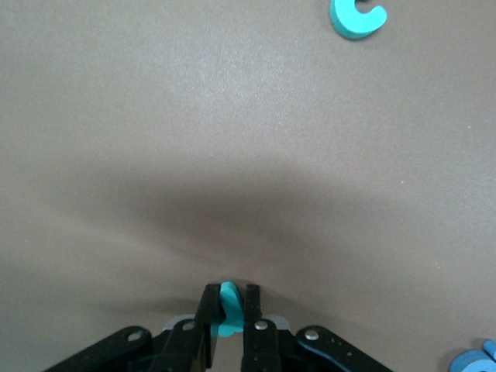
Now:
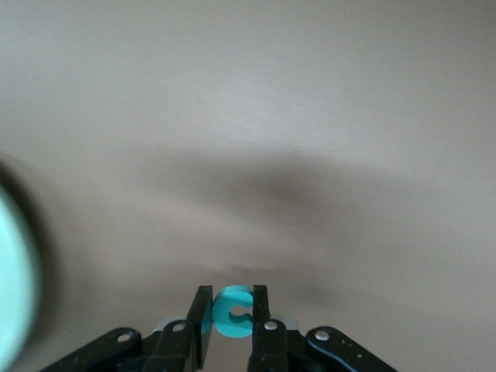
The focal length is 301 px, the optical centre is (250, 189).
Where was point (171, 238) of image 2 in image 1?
out of view
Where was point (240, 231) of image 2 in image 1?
out of view
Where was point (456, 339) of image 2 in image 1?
[425, 50]
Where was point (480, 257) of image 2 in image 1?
out of view
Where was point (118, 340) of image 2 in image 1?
on the gripper
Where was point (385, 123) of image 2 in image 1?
out of view
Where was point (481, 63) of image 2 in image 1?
out of view
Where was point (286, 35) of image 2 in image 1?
out of view
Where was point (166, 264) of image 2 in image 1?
out of view
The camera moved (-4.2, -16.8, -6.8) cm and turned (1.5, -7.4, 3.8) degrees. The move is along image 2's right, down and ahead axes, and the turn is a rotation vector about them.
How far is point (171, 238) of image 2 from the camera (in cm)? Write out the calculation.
Same point in image 1: out of view, so can't triangulate
Estimated depth ≈ 20.6 cm
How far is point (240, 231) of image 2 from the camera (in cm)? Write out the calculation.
Same point in image 1: out of view, so can't triangulate
Estimated depth ≈ 20.1 cm
